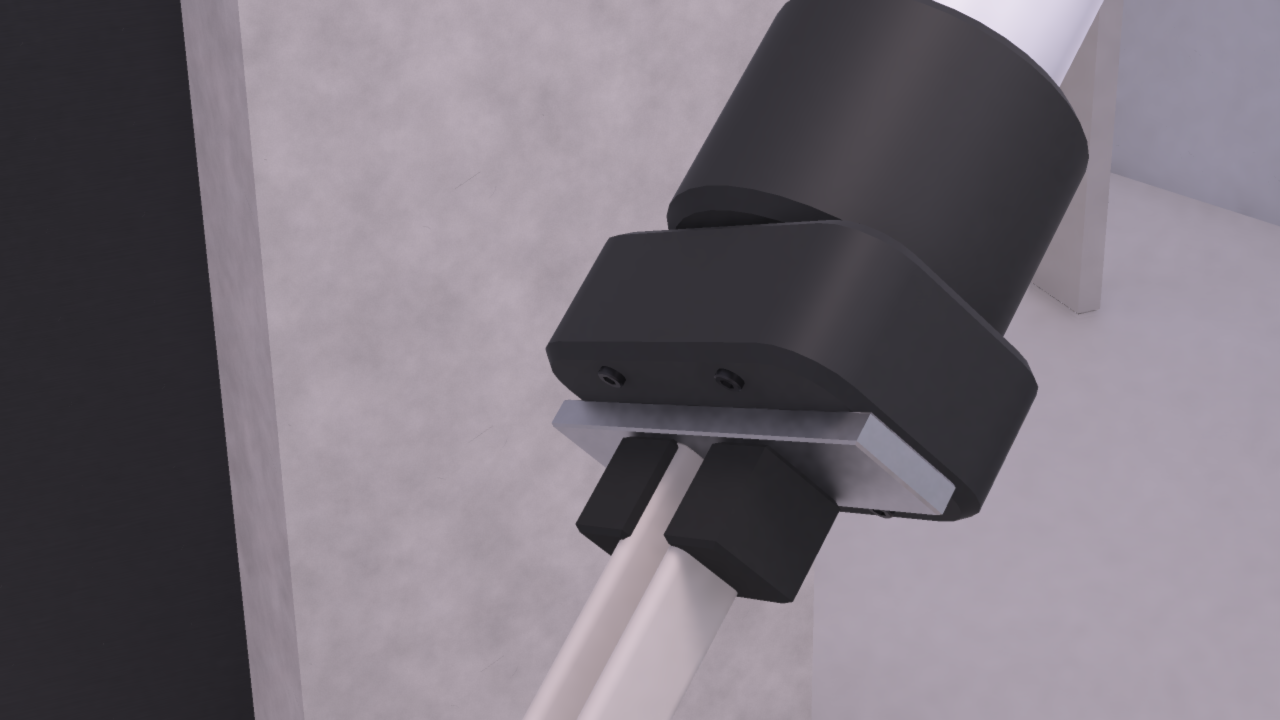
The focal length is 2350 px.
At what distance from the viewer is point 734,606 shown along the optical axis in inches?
79.19

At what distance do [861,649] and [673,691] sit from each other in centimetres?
217.2

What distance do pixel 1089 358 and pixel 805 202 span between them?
283.8 centimetres

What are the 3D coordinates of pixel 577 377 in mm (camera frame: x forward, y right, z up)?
(423, -11, -3)

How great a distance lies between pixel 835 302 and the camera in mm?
370

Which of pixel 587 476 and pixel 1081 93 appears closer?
pixel 587 476

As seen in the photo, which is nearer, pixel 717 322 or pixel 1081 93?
pixel 717 322

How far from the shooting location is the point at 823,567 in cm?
268.6

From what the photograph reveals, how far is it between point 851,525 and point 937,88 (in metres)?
2.396

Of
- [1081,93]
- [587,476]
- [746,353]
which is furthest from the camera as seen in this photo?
[1081,93]

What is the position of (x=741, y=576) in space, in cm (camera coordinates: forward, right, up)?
(38.5, 1.7, -3.5)

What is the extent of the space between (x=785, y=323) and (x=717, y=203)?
0.125 ft

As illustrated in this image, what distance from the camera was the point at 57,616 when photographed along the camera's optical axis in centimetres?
216.5

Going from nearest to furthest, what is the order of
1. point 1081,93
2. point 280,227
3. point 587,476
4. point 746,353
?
point 746,353 → point 280,227 → point 587,476 → point 1081,93

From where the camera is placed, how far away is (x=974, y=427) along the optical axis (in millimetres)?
382

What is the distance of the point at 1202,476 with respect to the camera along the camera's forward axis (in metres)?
2.866

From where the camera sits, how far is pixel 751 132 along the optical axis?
0.402 metres

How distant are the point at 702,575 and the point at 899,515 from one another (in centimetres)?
3.8

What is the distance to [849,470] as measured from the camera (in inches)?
14.82

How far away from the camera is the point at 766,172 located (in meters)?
0.394

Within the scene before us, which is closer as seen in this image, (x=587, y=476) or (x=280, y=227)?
(x=280, y=227)

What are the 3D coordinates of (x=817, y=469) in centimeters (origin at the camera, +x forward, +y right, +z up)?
(38.4, 2.9, -1.8)
